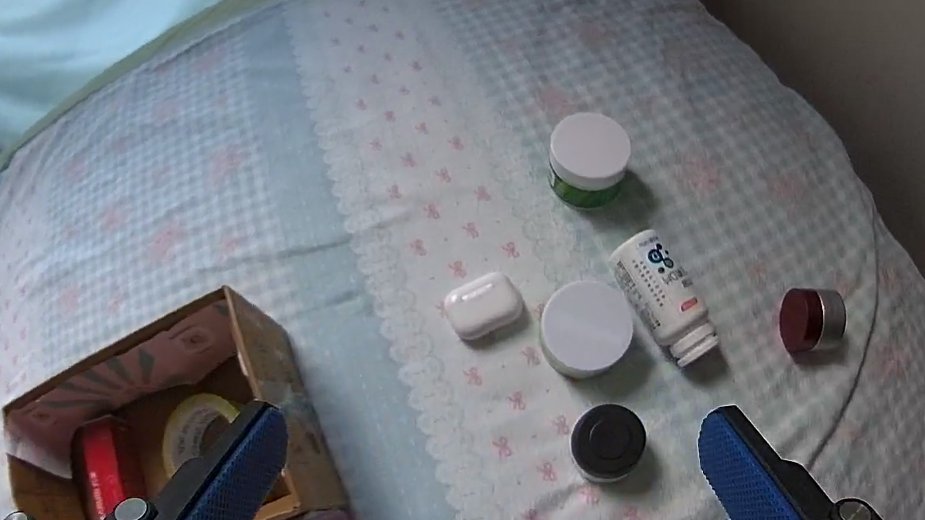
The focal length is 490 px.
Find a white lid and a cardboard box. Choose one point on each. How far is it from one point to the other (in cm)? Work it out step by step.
White lid: pixel (590, 149), depth ≈ 39.4 cm
Cardboard box: pixel (218, 343), depth ≈ 35.8 cm
Offset across the image ≈ 34.8 cm
Depth offset = 39.4 - 35.8 = 3.6 cm
Total distance = sqrt(offset across the image^2 + depth offset^2) = sqrt(34.8^2 + 3.6^2) = 35.0 cm
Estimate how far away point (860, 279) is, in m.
0.382
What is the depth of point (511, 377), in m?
0.381
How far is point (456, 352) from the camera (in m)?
0.390
